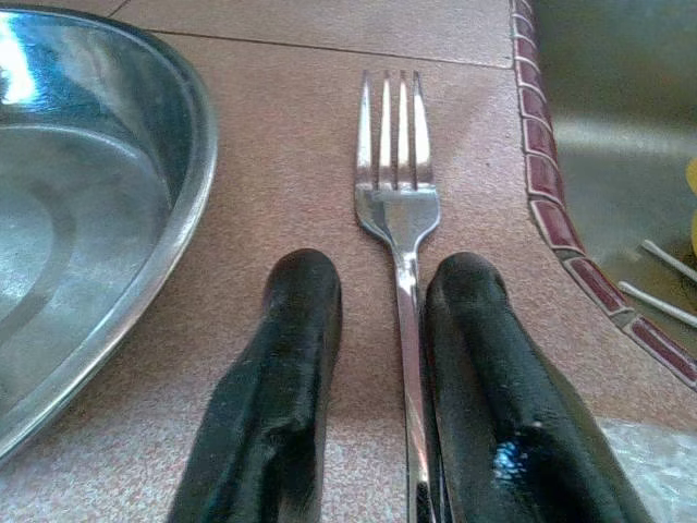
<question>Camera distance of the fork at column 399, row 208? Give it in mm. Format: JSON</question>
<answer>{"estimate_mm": 125}</answer>
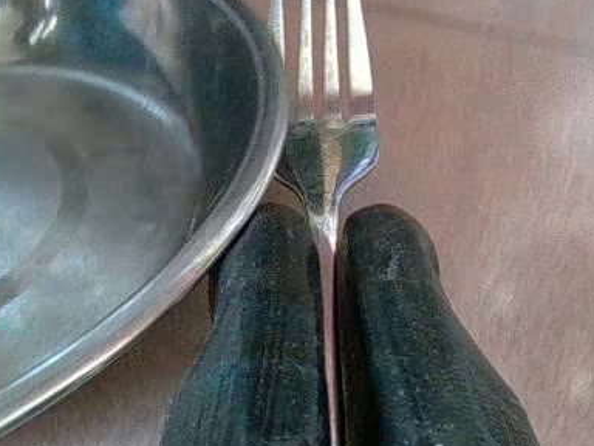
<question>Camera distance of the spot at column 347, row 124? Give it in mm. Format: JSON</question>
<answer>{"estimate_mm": 128}</answer>
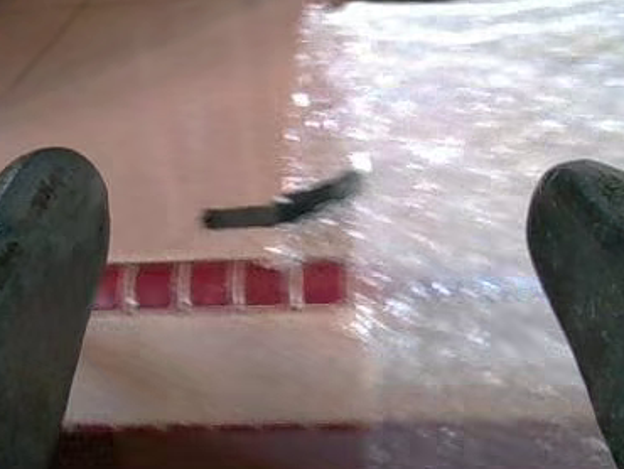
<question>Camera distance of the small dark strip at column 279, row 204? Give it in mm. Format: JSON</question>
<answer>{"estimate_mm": 265}</answer>
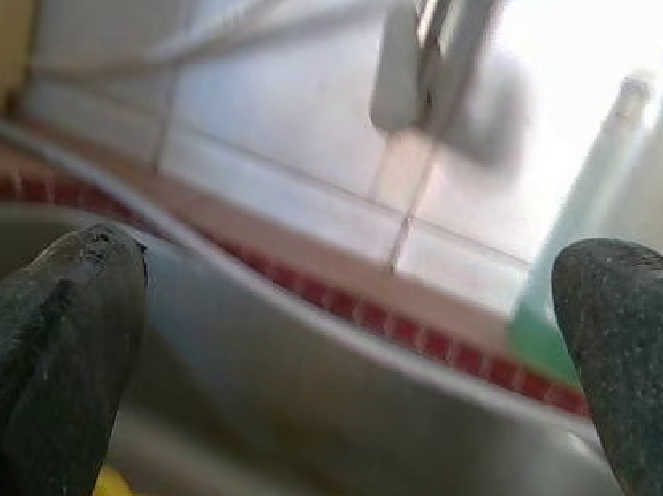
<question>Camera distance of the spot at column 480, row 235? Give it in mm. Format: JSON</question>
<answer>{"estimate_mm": 430}</answer>
